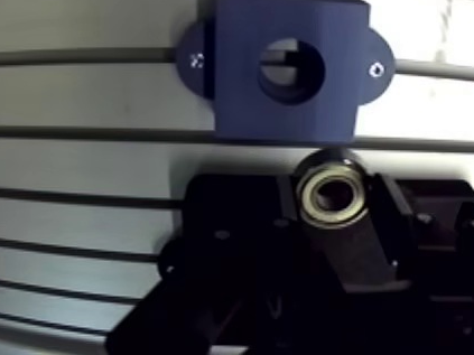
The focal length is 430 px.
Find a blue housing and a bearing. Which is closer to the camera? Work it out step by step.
Blue housing: pixel (234, 74), depth ≈ 21.2 cm
Bearing: pixel (332, 192), depth ≈ 17.9 cm
Comparison: 17.9 < 21.2
Answer: bearing
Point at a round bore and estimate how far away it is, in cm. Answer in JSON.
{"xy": [291, 69], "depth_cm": 23.7}
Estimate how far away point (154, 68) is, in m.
0.235
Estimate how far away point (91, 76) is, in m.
0.236
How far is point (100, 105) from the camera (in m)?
0.244
